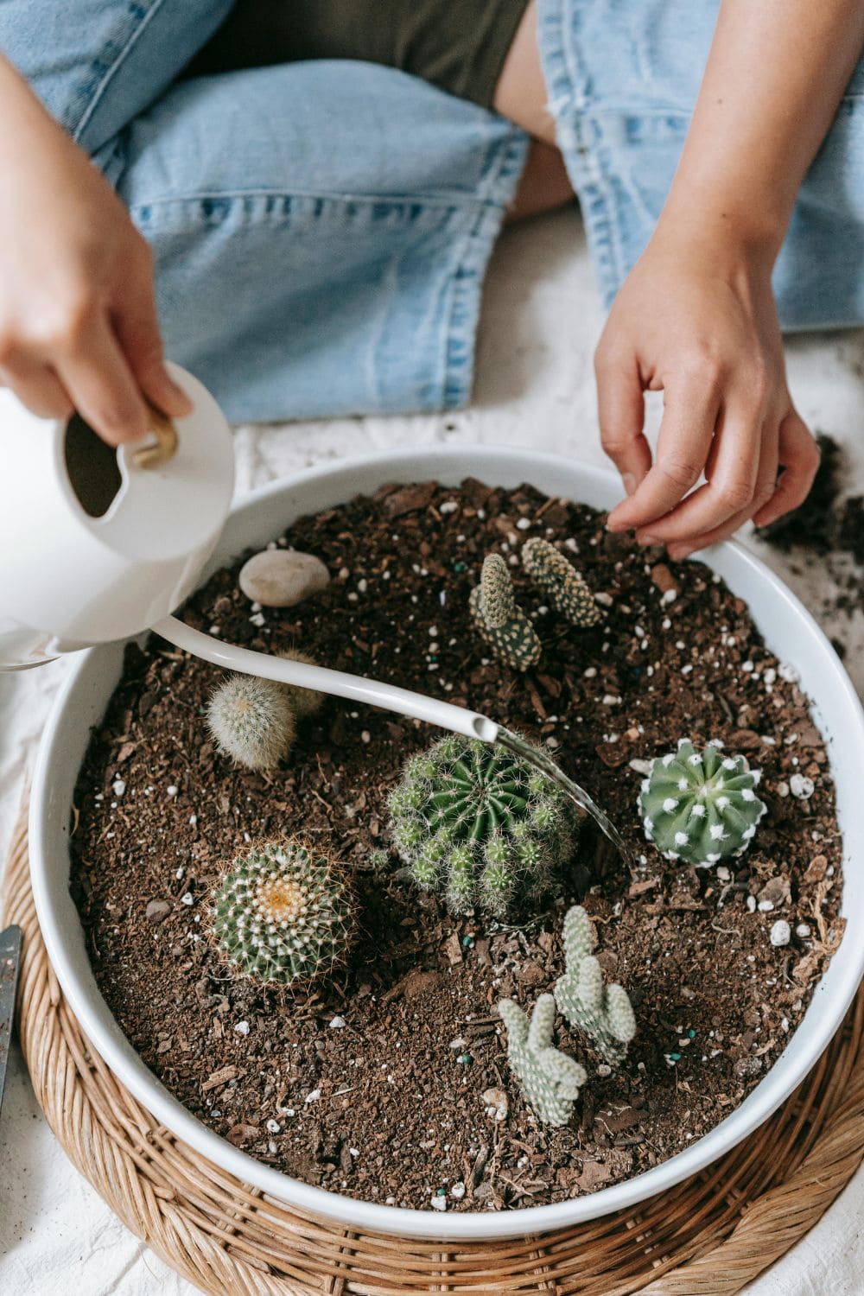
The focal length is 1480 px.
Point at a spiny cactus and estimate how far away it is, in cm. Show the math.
Location: (480, 826)
Endpoints: (401, 782), (558, 867)
Size in pixels = sqrt((558 - 401)**2 + (867 - 782)**2) = 179 px
Real size ~ 7.7 cm
Depth = focal length * real size / size in pixels = 1480 * 7.7 / 179 = 63.7 cm
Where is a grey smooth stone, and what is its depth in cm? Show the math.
Location: (282, 577)
Endpoints: (240, 581), (329, 573)
Size in pixels = sqrt((329 - 240)**2 + (581 - 573)**2) = 89 px
Real size ~ 4.3 cm
Depth = focal length * real size / size in pixels = 1480 * 4.3 / 89 = 71.5 cm
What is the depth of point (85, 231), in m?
0.47
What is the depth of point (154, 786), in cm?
69.1
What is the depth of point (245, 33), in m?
0.84
